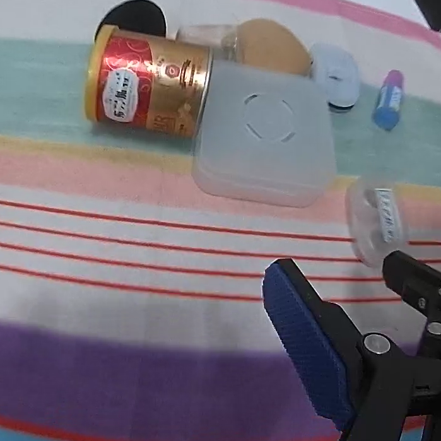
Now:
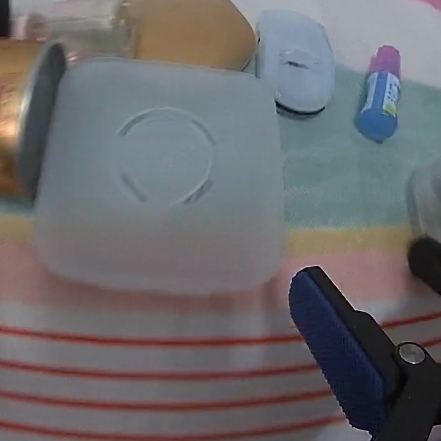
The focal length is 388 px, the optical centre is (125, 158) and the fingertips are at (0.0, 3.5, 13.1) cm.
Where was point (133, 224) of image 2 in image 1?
[255, 150]
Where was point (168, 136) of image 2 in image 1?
[270, 107]
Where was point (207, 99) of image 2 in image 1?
[289, 90]
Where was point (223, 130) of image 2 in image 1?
[299, 107]
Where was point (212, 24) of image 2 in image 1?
[285, 49]
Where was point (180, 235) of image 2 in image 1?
[280, 157]
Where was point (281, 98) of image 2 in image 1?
[327, 97]
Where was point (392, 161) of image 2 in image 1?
[396, 143]
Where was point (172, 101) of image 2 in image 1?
[271, 89]
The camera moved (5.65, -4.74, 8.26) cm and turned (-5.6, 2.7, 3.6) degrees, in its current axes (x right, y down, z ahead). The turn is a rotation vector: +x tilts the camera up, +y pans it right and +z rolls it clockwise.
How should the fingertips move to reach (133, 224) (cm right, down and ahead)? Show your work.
Match in image 1: (255, 150)
Lens distortion: small
With the camera's turn undone = (255, 150) rotated by (5.6, -2.7, -3.6) degrees = (234, 105)
Parallax in y = 105 − 224 = -119 px
Pixels from centre = 105 − 158 = -53 px
Depth = (focal length × move down − pixels from centre × move ahead) / parallax = (388 × (-4.74) − (-53) × 8.26) / (-119) = (-1839.12 − (-437.78)) / (-119) = -1401.34 / (-119) = 11.8 cm
Right of the camera = (x − centre x) × depth / focal length = (133 − 125) × 11.8 / 388 = 0.2 cm
Down from the camera = (y − centre y) × depth / focal length = (224 − 158) × 11.8 / 388 = 2.0 cm
From the fingertips = (right, down, depth) − fingertips = (0.2, 2.0, 11.8) − (0.0, 3.5, 13.1) = (0.2, -1.5, -1.3) cm
Would closing now pinch that exact spot? maybe
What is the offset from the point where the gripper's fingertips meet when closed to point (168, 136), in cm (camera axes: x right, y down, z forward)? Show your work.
Match in image 1: (270, 107)
Lens distortion: too large to triangulate
Depth ≈ 12.9 cm
Right of the camera = (x − centre x) × depth / focal length = (168 − 125) × 12.9 / 388 = 1.4 cm
Down from the camera = (y − centre y) × depth / focal length = (136 − 158) × 12.9 / 388 = -0.7 cm
From the fingertips = (right, down, depth) − fingertips = (1.4, -0.7, 12.9) − (0.0, 3.5, 13.1) = (1.4, -4.2, -0.2) cm
Would closing now pinch that exact spot? no
